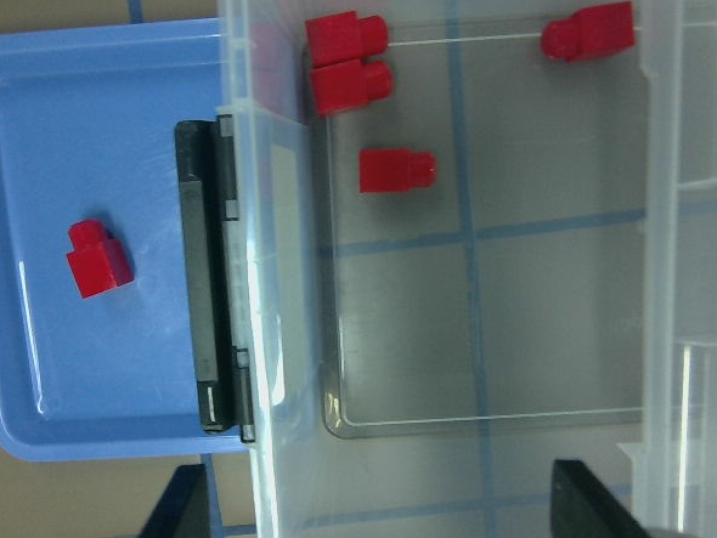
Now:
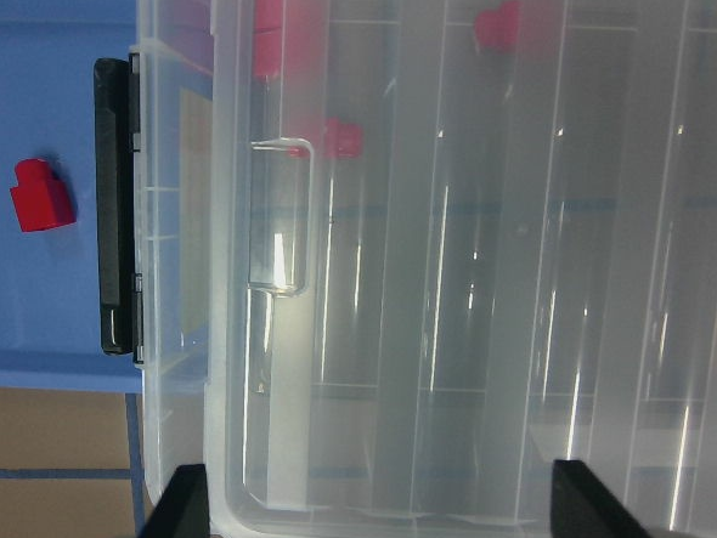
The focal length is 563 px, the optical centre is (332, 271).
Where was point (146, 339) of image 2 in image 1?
[256, 418]
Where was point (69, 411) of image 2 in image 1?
[144, 476]
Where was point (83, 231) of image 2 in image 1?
[143, 289]
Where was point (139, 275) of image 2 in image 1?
[242, 350]
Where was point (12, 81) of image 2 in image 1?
[55, 139]
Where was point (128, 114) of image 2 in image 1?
[213, 178]
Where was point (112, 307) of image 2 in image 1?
[210, 384]
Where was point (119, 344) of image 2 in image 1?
[220, 421]
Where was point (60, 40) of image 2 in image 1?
[102, 91]
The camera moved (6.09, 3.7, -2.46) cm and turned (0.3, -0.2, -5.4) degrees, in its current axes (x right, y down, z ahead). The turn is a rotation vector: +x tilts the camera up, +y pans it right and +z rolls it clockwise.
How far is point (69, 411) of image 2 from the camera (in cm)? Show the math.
Match in image 1: (144, 476)
Lens distortion: small
Corrected for the turn = (144, 476) rotated by (-0.3, 0.2, 5.4) degrees = (127, 461)
Parallax in x = 127 - 69 = 58 px
Pixels from centre = 127 - 332 = -205 px
Depth = (focal length · move right - pixels from centre · move ahead) / parallax = (563 · 6.09 - (-205) · (-2.46)) / 58 = (3428.67 - 504.3) / 58 = 2924.37 / 58 = 50.4 cm
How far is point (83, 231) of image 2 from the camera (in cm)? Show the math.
Match in image 1: (143, 289)
Lens distortion: small
Corrected for the turn = (143, 289) rotated by (-0.3, 0.2, 5.4) degrees = (144, 274)
Parallax in x = 144 - 83 = 61 px
Pixels from centre = 144 - 332 = -188 px
Depth = (focal length · move right - pixels from centre · move ahead) / parallax = (563 · 6.09 - (-188) · (-2.46)) / 61 = (3428.67 - 462.48) / 61 = 2966.19 / 61 = 48.6 cm
